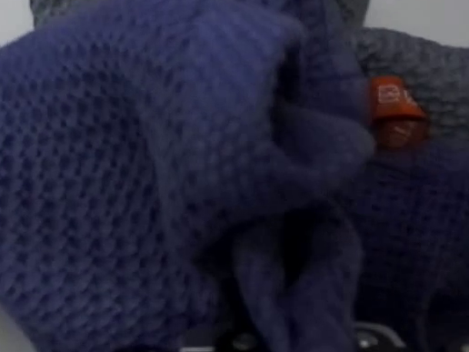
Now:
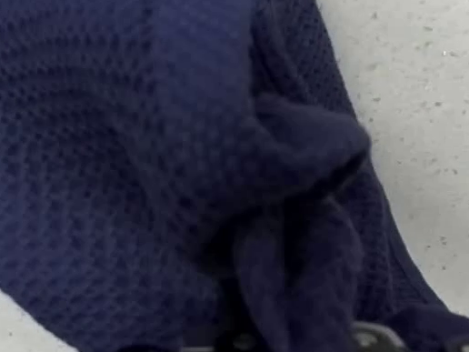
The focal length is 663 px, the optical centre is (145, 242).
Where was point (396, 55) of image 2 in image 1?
out of view
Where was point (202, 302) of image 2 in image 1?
moved
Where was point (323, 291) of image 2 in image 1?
on the gripper
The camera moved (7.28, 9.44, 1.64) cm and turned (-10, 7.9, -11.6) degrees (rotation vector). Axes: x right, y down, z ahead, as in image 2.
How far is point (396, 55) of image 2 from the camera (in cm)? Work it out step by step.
Same point in image 1: out of view, so can't triangulate
Depth: about 29.0 cm
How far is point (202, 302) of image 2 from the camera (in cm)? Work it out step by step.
Same point in image 1: it moved, so can't triangulate
Depth: about 14.1 cm
